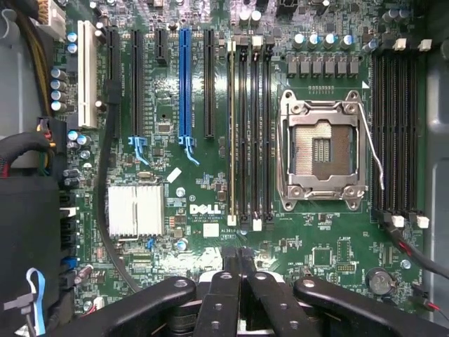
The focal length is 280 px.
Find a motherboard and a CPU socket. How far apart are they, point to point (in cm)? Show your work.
Motherboard: at (267, 133), depth ≈ 23.6 cm
CPU socket: at (321, 133), depth ≈ 23.4 cm
Offset in the image plane ≈ 4.6 cm
Depth offset = 23.6 - 23.4 = 0.2 cm
Distance = √(offset in the image plane² + depth offset²) = √(4.6² + 0.2²) = 4.6 cm
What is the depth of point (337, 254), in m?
0.239
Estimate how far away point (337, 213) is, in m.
0.238
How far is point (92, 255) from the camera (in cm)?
24.0
